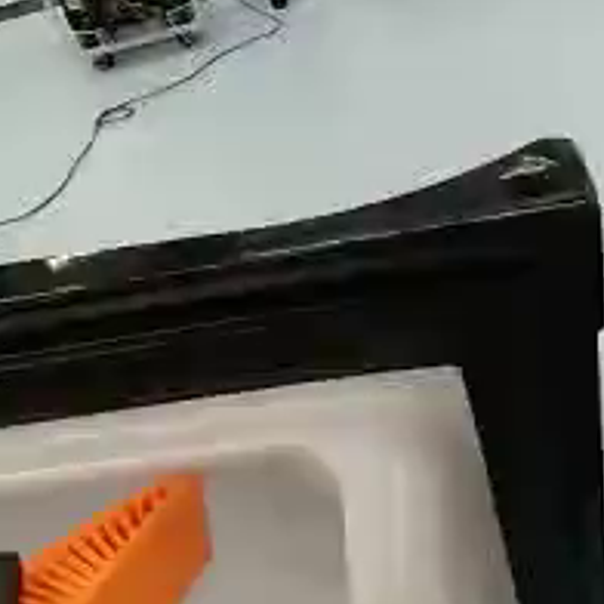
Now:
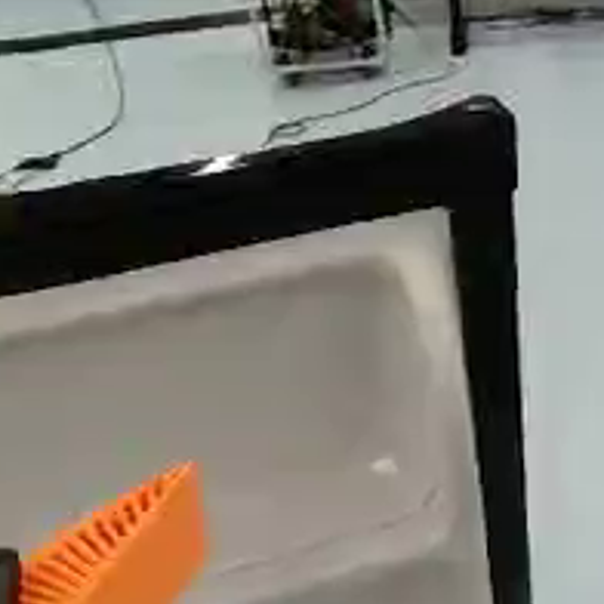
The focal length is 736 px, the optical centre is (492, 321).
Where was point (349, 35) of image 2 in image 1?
[158, 3]
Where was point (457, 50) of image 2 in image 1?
[278, 3]
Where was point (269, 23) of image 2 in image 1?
[64, 4]
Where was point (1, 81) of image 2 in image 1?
out of view
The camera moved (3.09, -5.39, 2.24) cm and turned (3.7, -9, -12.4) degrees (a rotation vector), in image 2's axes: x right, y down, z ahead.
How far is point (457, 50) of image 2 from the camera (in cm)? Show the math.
Same point in image 1: (278, 3)
Lens distortion: small
Without the rotation = (278, 3) rotated by (-3.7, 9, 12.4) degrees = (466, 41)
Shift in x = 466 − 457 = 9 px, too small to triangulate
Depth by eye ≈ 337.3 cm
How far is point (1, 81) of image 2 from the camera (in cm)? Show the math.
Same point in image 1: out of view, so can't triangulate
Depth by eye ≈ 345.8 cm
